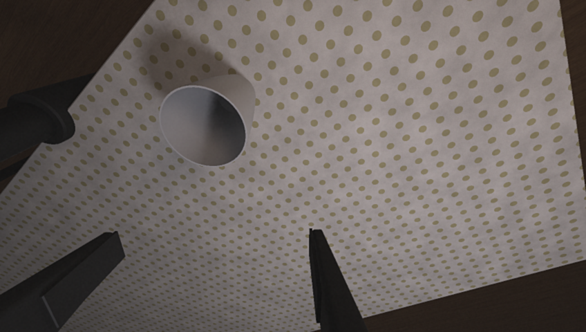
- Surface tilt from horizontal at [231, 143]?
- 84°
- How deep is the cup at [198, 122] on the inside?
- 129 mm
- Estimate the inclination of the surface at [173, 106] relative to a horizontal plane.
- 85°
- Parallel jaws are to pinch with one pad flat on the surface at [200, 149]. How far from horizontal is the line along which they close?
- 5°
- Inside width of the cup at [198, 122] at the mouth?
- 91 mm
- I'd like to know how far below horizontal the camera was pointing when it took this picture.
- 57°
